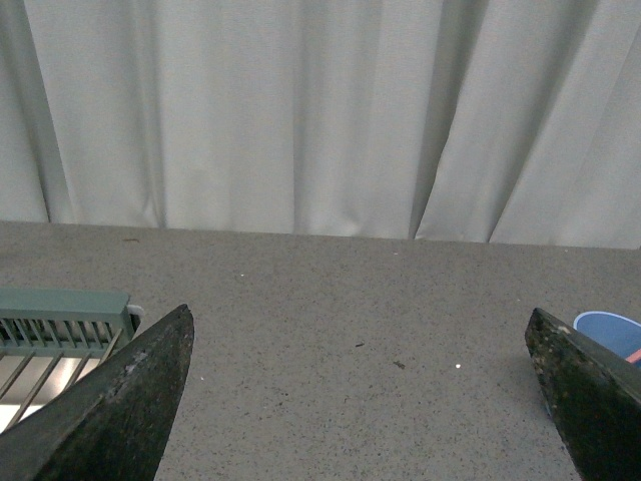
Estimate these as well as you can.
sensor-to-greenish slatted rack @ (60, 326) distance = 46 cm
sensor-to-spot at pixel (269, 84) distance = 52 cm
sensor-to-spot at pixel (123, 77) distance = 53 cm
